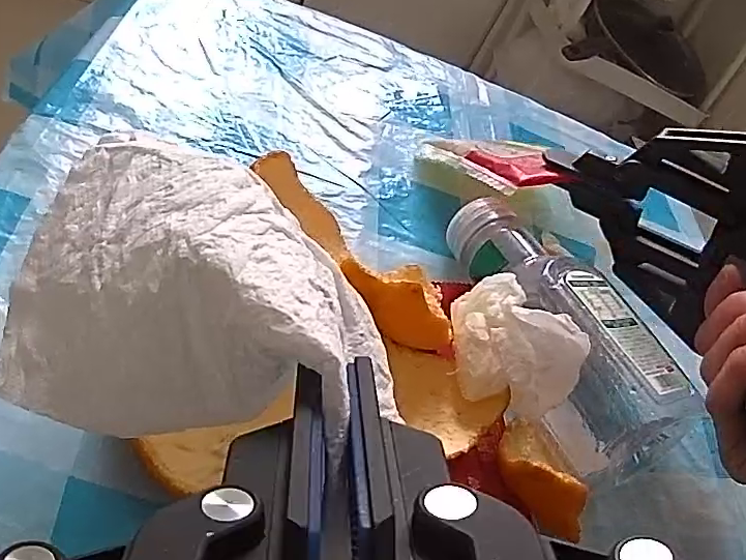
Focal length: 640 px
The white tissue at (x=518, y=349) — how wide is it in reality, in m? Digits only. 0.045
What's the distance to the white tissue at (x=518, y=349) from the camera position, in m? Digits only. 0.248
